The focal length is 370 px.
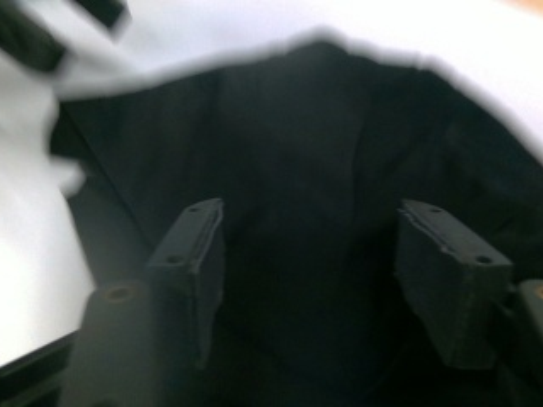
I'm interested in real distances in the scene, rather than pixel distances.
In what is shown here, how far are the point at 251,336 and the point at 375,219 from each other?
0.082m

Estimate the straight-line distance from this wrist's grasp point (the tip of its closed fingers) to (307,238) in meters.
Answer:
0.063

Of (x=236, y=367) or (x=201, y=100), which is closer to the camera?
(x=236, y=367)

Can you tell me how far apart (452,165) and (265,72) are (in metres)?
0.137

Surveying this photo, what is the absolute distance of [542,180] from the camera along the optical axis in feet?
0.642

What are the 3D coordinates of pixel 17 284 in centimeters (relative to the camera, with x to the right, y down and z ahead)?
(-11.4, 3.6, 16.6)

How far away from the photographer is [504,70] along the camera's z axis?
0.864ft

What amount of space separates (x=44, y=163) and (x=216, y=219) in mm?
159

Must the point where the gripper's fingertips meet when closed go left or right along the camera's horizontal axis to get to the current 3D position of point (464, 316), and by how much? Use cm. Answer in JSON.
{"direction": "right", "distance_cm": 2.7}

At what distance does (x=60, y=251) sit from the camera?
0.176 metres

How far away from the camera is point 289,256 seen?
169 mm

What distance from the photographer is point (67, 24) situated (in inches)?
11.63

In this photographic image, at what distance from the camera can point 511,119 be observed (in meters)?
0.232

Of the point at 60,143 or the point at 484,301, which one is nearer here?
the point at 484,301

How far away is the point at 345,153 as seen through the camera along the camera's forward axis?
20.8 cm

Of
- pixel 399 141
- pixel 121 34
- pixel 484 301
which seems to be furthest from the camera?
pixel 121 34

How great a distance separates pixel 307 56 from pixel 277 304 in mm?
188

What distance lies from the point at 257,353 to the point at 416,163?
0.132 metres

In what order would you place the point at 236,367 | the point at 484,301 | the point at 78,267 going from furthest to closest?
the point at 78,267, the point at 236,367, the point at 484,301

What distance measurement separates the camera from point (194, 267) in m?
0.072

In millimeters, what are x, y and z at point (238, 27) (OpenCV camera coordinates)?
(-26, -141, 295)

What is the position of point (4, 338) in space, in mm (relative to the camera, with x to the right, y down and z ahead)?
(-110, 55, 152)

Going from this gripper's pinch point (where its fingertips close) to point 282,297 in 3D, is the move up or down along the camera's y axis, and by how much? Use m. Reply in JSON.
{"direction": "down", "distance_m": 0.033}

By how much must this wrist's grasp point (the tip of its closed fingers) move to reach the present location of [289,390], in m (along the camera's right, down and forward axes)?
(-0.005, 0.056, 0.009)

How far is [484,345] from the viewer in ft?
0.237

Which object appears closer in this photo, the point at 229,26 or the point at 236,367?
the point at 236,367

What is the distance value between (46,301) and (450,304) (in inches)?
6.36
